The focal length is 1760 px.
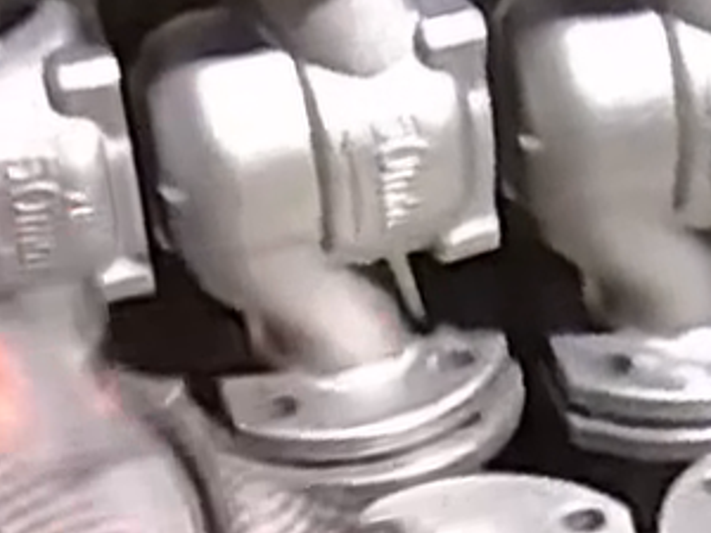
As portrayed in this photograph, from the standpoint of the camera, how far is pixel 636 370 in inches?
32.52

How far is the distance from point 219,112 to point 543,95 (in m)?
0.140

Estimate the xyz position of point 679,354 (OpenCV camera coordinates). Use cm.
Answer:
(15.1, 4.1, 82.5)

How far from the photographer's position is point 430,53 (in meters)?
0.750

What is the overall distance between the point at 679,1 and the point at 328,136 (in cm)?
16.1

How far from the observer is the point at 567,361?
824mm

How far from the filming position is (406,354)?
0.857 metres

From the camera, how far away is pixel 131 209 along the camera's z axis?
76.8 centimetres

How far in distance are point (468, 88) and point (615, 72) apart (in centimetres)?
6.3

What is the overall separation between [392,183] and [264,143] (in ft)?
0.200

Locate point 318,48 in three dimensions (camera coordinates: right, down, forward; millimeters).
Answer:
(-15, -92, 735)

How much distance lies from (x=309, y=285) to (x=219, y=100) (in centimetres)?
9.6

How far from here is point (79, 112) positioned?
29.69 inches

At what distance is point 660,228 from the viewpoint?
2.568 feet

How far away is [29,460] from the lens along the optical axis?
0.273 m

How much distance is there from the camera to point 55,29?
2.512ft

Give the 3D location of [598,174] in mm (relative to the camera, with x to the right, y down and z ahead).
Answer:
(105, -40, 759)
